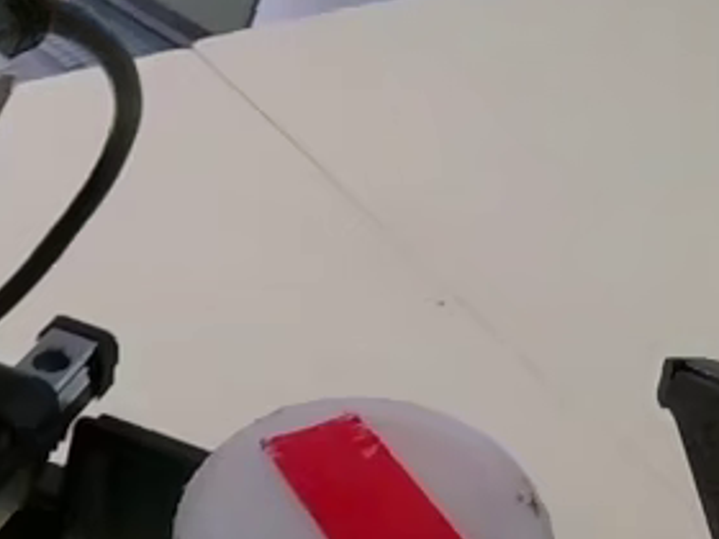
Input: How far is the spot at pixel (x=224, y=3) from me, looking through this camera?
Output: 941 mm.
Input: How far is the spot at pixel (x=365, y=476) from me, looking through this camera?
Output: 99 mm.
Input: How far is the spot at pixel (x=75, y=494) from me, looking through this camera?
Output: 158 mm.
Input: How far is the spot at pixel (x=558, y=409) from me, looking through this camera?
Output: 385 mm.
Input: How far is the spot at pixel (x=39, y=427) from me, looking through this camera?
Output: 146 mm.
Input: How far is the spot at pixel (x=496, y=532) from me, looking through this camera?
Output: 95 mm.
